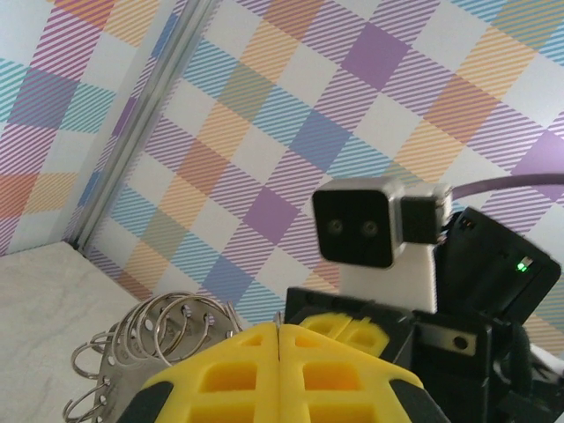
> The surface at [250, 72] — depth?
About 669 mm
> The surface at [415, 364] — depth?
About 163 mm
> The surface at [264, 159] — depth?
About 687 mm
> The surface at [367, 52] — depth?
About 615 mm
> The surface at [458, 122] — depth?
About 599 mm
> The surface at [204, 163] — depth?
About 716 mm
